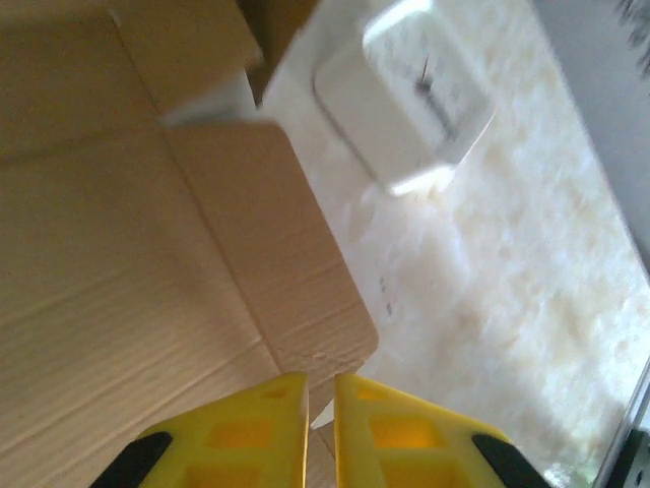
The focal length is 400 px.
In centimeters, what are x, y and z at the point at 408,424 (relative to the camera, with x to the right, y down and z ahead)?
(1.6, 3.2, 7.1)

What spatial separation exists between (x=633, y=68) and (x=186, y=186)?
47.4 cm

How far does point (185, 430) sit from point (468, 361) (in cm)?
22.3

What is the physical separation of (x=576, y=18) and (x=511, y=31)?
0.440ft

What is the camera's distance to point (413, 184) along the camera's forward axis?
0.227m

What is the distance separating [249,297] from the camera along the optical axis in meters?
0.180

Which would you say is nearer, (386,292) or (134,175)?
(134,175)

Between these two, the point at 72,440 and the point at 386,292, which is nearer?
the point at 72,440

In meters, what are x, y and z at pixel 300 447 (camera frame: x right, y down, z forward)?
(-0.003, 0.033, 0.066)

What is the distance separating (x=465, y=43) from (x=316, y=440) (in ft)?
0.989

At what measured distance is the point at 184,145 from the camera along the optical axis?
0.575 ft

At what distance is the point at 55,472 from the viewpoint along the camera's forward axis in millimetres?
134

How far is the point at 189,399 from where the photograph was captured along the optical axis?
16.0 cm

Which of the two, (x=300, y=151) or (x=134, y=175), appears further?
(x=300, y=151)

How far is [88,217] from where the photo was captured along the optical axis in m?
0.152

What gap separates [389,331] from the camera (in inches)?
8.69

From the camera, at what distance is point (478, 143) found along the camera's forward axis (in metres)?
0.296
